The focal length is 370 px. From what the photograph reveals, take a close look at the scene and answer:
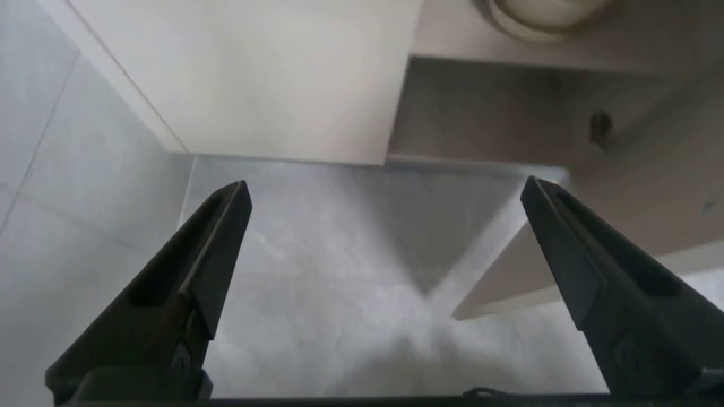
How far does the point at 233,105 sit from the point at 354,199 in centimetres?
35.8

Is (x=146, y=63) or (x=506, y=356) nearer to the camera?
(x=146, y=63)

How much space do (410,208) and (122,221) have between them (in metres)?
0.561

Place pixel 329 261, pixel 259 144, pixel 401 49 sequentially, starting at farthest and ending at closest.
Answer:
pixel 329 261 > pixel 259 144 > pixel 401 49

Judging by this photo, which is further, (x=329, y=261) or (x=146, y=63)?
(x=329, y=261)

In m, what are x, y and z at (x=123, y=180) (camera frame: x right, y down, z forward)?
(-0.387, -0.042, 0.600)

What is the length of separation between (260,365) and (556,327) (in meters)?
0.609

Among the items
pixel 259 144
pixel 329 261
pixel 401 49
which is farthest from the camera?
pixel 329 261

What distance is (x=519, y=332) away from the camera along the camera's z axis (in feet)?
2.495

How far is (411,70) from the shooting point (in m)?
0.799

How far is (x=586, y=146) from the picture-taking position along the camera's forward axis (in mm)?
721

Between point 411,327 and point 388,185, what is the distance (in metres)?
0.317

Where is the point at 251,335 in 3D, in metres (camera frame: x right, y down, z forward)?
(-0.217, 0.258, 0.733)

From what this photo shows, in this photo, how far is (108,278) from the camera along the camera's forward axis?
57.9cm

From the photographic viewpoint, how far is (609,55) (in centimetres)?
50.8

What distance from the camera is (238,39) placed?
444 mm

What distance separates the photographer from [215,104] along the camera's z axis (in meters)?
0.574

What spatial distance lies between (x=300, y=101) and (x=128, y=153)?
0.998 feet

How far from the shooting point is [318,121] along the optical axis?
23.95 inches

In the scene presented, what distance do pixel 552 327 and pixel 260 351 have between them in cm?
60.2

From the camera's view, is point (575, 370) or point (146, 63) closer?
point (146, 63)

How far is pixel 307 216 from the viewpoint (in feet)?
2.723

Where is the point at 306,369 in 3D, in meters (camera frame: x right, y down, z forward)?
(-0.106, 0.318, 0.717)
